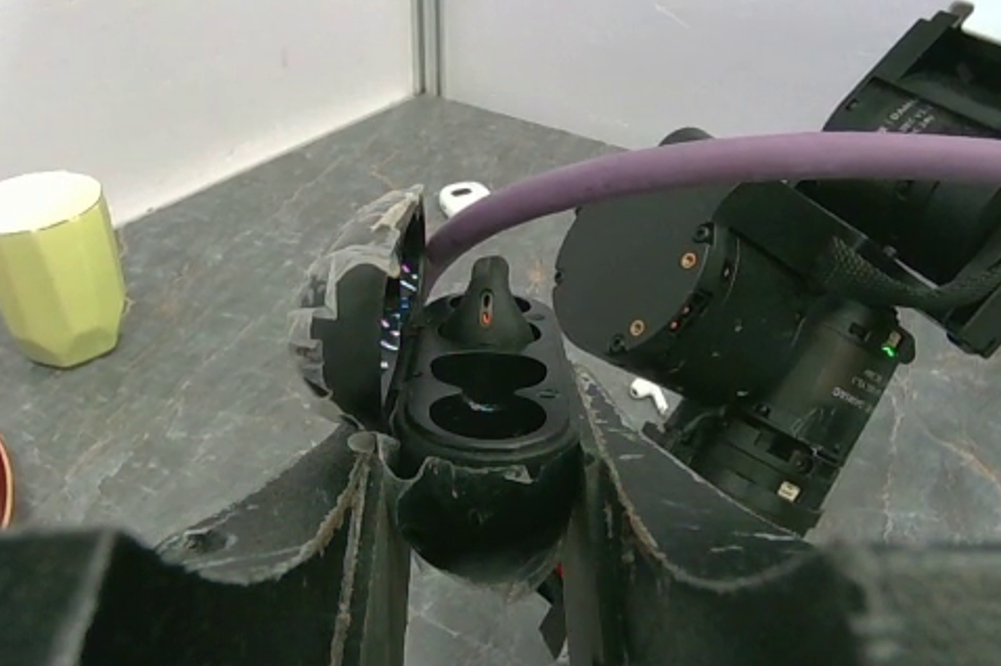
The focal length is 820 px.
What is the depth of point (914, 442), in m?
0.507
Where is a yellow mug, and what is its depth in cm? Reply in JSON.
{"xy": [38, 233], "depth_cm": 48.1}
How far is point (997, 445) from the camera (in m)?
0.505
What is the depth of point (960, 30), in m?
0.253
